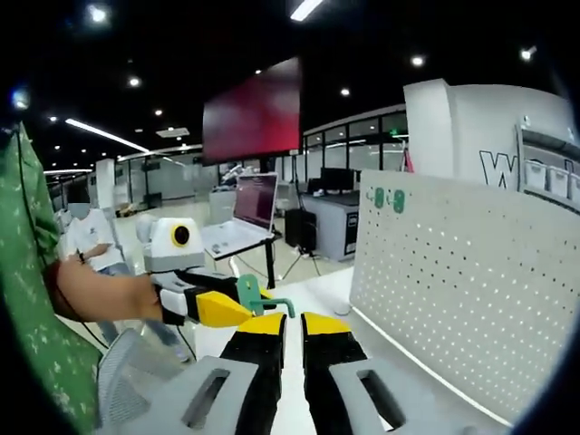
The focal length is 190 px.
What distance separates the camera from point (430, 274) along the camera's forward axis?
26.7 centimetres

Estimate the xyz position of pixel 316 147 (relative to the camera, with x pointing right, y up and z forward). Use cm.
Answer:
(66.4, 218.1, 508.7)

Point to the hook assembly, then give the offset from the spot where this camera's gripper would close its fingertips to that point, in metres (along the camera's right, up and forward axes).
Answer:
(259, 299), offset (-0.038, -0.005, 0.017)

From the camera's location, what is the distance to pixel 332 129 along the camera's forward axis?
4605mm

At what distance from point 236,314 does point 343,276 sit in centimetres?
59.3

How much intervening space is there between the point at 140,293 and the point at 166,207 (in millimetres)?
6328

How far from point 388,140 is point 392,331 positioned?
3852mm

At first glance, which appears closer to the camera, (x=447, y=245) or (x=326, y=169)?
(x=447, y=245)

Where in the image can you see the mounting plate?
(472, 272)

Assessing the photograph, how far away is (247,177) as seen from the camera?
88.1cm

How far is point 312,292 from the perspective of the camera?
57.9 cm

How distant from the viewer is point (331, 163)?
4.897m

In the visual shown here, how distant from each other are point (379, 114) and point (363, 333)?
4.099 m

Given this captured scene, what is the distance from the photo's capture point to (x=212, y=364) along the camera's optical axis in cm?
5.0

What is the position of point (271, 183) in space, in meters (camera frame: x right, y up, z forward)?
(-0.086, 0.162, 0.744)

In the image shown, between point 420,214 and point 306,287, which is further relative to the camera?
point 306,287

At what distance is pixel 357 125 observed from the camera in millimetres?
3900

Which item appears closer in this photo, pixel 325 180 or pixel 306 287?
pixel 306 287

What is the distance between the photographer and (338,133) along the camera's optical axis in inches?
175.45
